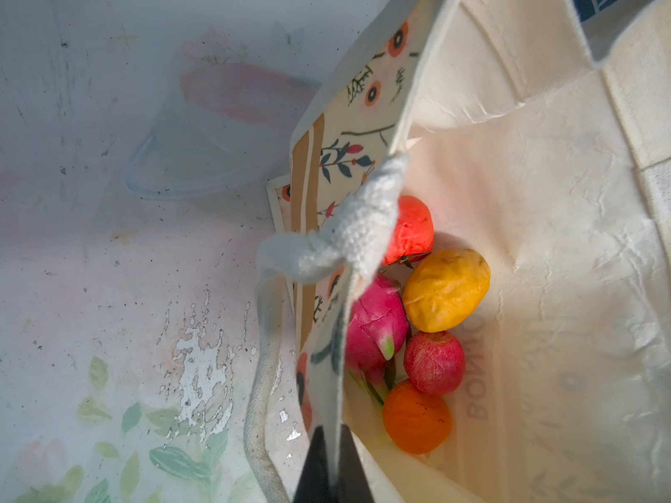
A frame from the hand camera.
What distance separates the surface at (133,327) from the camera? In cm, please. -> 28.5 centimetres
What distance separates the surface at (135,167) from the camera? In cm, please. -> 31.1 centimetres
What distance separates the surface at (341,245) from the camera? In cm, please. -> 8.1 centimetres
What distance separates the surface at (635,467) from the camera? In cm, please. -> 18.2 centimetres
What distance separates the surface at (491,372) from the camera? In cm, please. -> 25.1 centimetres
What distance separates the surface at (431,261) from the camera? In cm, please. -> 26.3 centimetres
